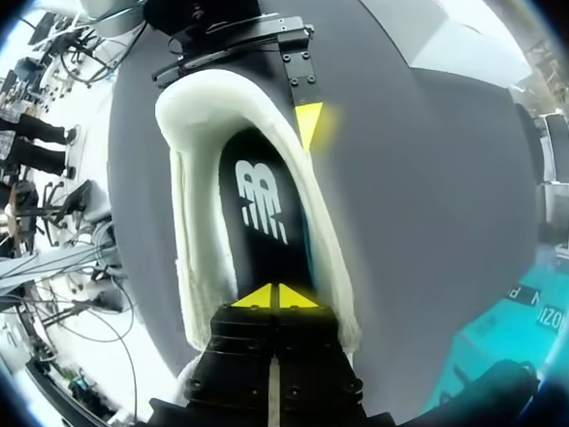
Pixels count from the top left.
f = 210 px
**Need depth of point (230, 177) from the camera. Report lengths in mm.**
121 mm

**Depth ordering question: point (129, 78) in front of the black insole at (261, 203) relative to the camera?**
No

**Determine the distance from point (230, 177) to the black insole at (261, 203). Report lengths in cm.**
2.5 cm

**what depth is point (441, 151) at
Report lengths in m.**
0.163 m

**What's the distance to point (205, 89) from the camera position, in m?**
0.065 m

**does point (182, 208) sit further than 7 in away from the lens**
No

